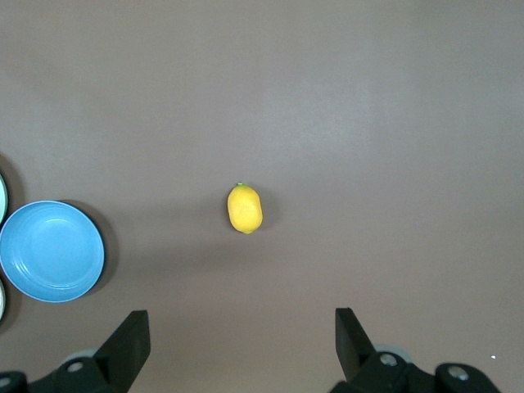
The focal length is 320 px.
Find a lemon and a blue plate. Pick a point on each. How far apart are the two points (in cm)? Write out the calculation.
Lemon: at (244, 208), depth ≈ 55.3 cm
Blue plate: at (51, 246), depth ≈ 60.9 cm
Difference across the image ≈ 38.5 cm
Depth difference = 60.9 − 55.3 = 5.6 cm
Distance = √(difference across the image² + depth difference²) = √(38.5² + 5.6²) = 38.9 cm
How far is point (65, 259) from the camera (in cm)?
61.2
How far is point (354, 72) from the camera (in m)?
0.574
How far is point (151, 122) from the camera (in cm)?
58.6
